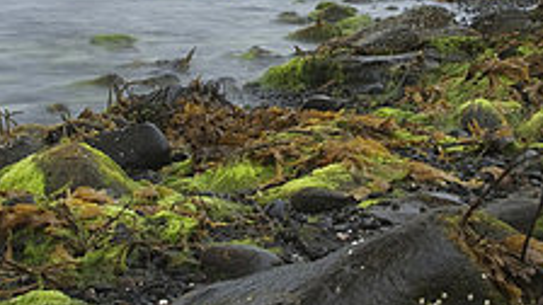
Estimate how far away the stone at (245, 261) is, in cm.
405.9
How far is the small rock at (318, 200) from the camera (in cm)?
487.1
